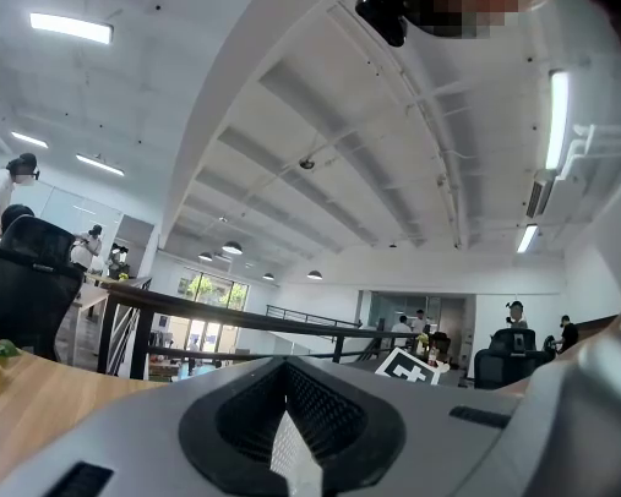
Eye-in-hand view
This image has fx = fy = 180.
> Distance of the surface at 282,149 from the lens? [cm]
324.6 centimetres
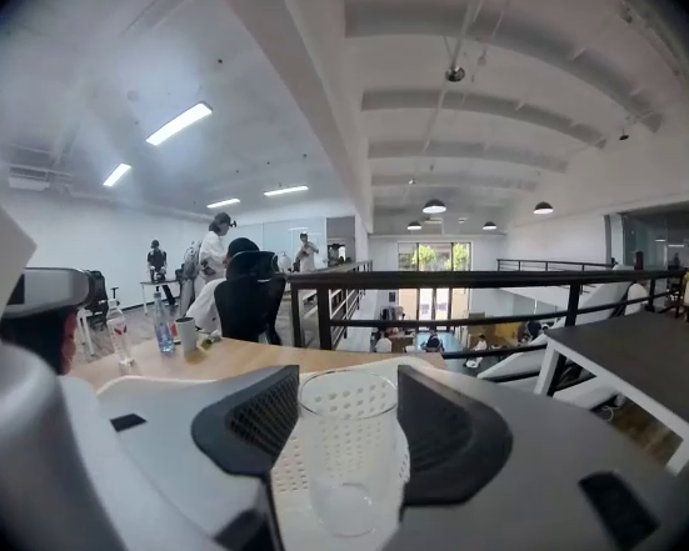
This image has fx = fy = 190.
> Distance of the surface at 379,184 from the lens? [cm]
528.2 centimetres
